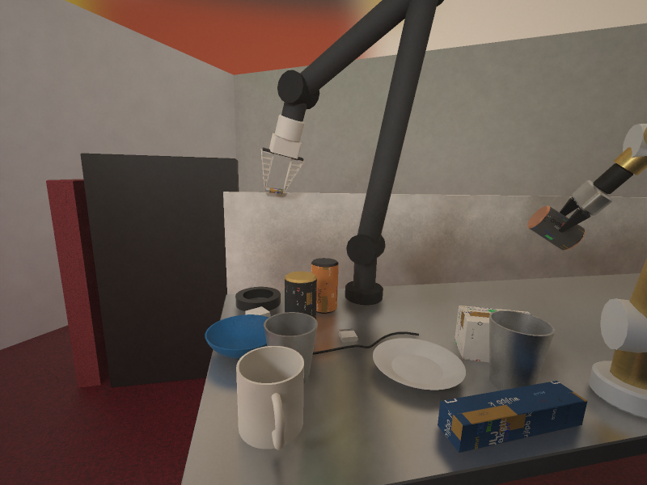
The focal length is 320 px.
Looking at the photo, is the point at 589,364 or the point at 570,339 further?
the point at 570,339

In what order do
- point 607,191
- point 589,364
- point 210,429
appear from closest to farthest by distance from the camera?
point 210,429 → point 589,364 → point 607,191

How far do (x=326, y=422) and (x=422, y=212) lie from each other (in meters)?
0.82

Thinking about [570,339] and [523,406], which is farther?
[570,339]

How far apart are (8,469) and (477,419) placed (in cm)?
197.6

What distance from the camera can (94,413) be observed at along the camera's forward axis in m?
1.69

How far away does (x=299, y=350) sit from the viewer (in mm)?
472

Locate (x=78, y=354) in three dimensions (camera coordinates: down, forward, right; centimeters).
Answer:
(64.9, 183.6, -141.7)

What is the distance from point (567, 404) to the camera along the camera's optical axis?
1.361 ft

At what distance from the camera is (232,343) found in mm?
609

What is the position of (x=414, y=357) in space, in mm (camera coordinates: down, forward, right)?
(209, 576, 165)

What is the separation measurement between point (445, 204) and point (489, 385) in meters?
0.71

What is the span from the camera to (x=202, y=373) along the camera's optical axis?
1982 millimetres

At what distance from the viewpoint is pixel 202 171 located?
1739 millimetres

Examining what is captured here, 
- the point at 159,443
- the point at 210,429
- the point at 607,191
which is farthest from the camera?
the point at 159,443

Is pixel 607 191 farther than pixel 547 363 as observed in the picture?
Yes

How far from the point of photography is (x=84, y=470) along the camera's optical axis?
1363mm

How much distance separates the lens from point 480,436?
38.6 cm

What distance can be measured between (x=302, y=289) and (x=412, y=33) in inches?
22.86

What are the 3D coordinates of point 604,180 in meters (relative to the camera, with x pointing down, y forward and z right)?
(-0.147, 0.752, 0.666)

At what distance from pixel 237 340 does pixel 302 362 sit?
0.26m

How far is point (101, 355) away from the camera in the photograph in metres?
1.92

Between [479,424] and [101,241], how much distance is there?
6.331 ft
